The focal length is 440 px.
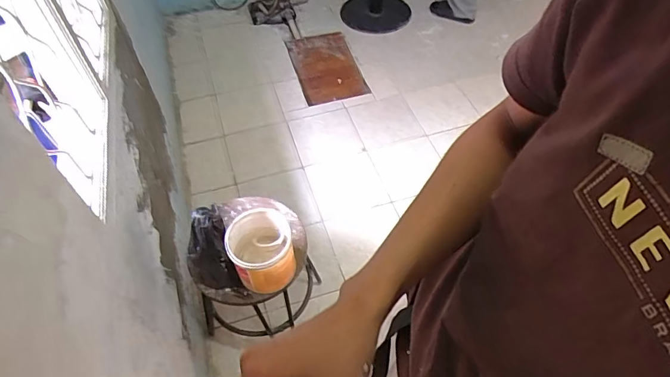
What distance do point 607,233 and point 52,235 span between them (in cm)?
71.9

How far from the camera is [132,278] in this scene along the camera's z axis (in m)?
0.968

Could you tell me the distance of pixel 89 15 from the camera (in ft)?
4.322

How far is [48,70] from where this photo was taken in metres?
0.981

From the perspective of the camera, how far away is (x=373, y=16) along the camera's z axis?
274.2 centimetres

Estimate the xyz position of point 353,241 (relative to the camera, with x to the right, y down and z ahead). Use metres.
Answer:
(0.073, 0.216, 1.774)

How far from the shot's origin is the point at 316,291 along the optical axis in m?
1.602

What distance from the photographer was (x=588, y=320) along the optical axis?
0.246 m

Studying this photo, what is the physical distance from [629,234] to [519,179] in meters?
0.090

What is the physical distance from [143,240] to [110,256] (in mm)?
265

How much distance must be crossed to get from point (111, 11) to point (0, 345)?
1221 millimetres

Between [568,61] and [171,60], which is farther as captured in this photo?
[171,60]

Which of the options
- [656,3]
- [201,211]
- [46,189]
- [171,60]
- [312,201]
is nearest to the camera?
[656,3]

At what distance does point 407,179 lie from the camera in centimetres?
193.0

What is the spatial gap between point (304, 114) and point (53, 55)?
1.275 meters

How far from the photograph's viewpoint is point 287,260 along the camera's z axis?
3.503 feet

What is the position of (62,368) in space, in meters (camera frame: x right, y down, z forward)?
(-0.389, 0.257, 0.626)

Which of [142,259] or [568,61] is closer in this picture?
[568,61]

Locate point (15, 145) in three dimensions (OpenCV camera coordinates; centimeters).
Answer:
(-46.7, -6.2, 64.1)

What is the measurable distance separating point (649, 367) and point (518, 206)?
11.8 centimetres

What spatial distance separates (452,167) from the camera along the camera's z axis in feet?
1.323

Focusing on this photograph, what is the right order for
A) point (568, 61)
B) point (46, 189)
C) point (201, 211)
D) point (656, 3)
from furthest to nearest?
point (201, 211) > point (46, 189) > point (568, 61) > point (656, 3)

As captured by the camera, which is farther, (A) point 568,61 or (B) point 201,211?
(B) point 201,211
